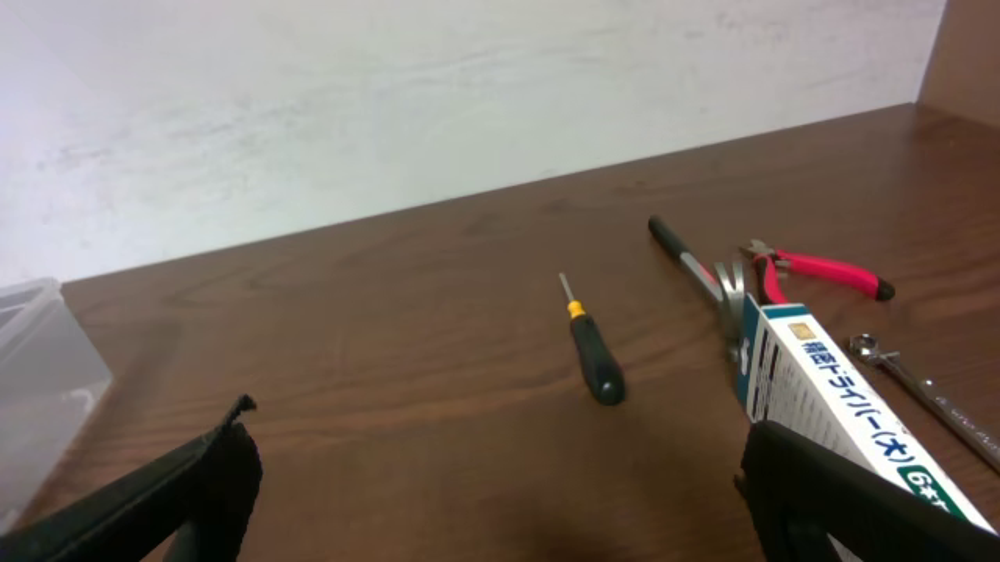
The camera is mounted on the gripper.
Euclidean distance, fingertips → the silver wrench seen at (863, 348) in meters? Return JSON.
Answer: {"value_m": 0.307}
